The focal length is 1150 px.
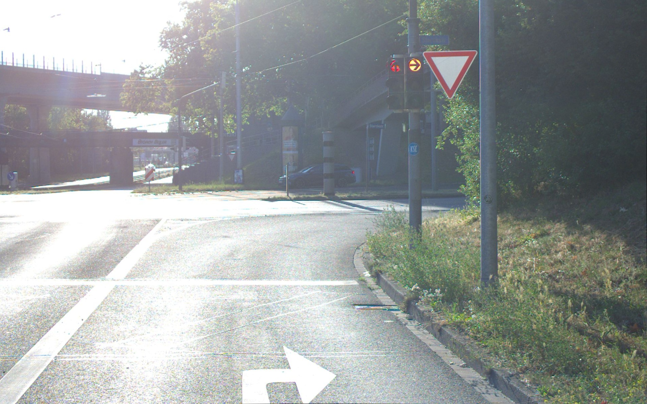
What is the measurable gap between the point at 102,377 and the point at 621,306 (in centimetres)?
492

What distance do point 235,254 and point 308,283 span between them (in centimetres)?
460

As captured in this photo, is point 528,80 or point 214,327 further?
point 528,80

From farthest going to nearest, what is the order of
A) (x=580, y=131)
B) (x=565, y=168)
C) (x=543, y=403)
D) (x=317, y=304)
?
(x=580, y=131), (x=565, y=168), (x=317, y=304), (x=543, y=403)

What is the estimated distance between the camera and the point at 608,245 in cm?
1445

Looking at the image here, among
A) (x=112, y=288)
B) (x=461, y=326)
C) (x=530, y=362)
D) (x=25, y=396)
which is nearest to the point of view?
(x=25, y=396)

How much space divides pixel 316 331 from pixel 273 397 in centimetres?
313

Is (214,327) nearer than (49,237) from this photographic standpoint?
Yes

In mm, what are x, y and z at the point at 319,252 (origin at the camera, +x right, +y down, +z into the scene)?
(-24, 951, 20269)

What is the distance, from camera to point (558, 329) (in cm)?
891

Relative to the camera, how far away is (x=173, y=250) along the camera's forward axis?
20.0m

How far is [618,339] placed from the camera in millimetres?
9187

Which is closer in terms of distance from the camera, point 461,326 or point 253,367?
point 253,367

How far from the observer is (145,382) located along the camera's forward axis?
8.21m

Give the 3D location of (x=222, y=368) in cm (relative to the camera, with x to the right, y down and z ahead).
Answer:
(-75, 129, 880)

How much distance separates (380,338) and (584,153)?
27.8 feet

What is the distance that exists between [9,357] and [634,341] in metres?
4.94

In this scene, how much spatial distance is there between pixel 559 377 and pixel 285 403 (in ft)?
6.05

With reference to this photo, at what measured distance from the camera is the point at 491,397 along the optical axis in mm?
7799

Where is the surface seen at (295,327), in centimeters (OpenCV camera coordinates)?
(-25, 124, 1109)

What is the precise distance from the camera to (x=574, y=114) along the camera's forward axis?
1885 cm

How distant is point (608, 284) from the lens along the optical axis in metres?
12.2

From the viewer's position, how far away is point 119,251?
19.9m
